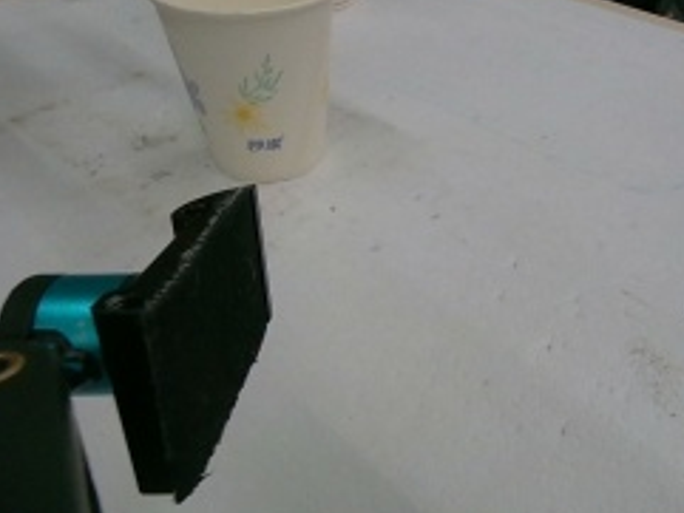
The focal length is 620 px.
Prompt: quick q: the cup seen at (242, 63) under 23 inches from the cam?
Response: yes

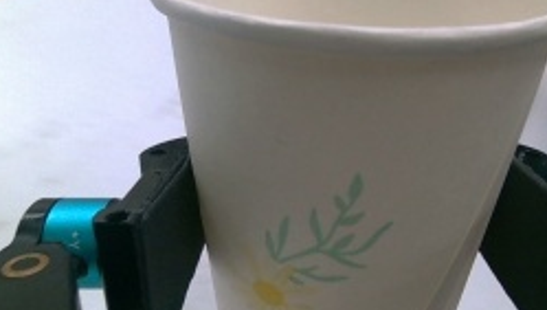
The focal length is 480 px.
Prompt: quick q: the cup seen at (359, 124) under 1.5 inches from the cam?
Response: no

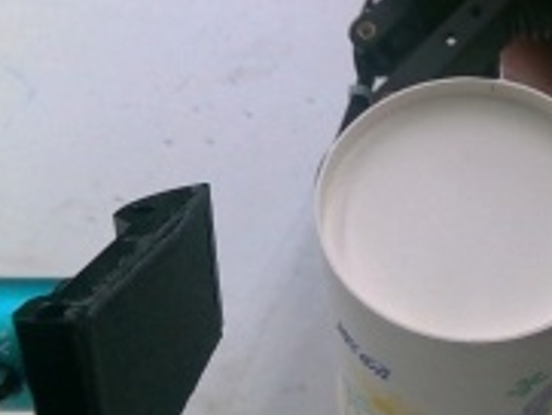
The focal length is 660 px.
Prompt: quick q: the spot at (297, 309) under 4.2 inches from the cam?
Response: no

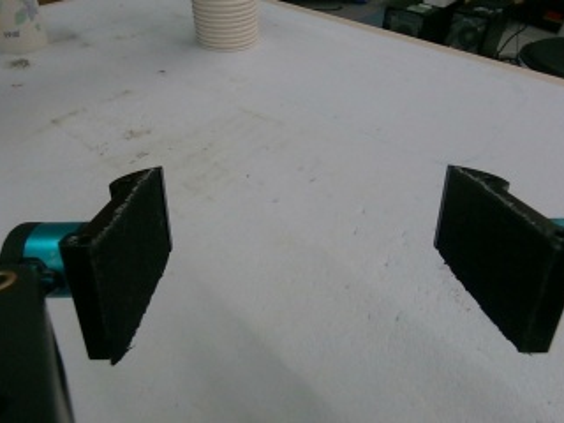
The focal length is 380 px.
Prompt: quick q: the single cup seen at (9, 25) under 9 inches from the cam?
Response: no

